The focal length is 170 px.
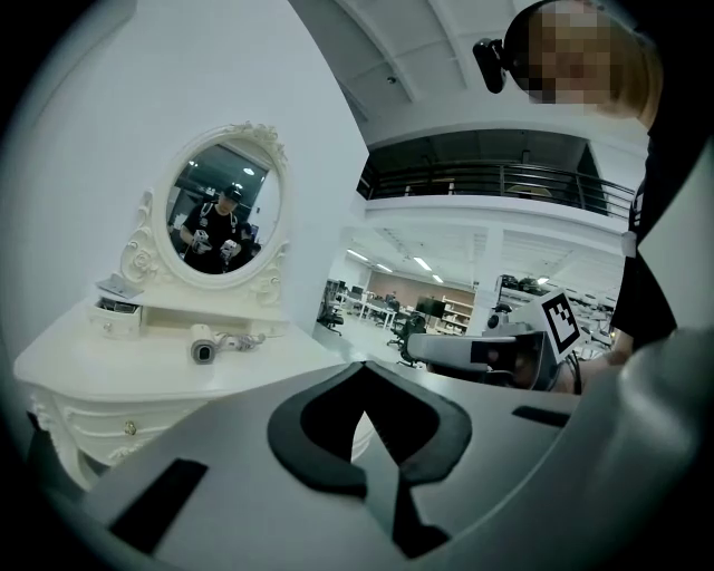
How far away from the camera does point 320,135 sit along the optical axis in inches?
28.44

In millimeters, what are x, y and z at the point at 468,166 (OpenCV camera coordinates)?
(2054, -2198, 2467)

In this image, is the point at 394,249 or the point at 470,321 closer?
the point at 470,321

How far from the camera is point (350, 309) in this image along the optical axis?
5193mm

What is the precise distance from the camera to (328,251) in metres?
1.001

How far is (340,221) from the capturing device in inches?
40.38

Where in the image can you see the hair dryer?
[204, 349]

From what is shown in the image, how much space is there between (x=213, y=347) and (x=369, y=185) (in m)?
4.038

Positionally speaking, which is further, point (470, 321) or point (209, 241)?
point (470, 321)

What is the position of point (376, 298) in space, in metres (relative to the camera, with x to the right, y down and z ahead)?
(0.545, 0.460, 5.104)

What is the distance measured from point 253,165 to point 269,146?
0.107 meters

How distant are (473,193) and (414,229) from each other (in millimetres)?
1345

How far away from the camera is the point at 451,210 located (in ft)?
7.657

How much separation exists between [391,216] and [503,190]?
202.5 cm

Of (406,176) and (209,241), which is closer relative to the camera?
(209,241)

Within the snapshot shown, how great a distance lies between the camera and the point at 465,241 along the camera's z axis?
311.7 centimetres

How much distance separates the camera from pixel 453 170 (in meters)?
2.677

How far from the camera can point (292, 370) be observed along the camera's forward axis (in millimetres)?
495
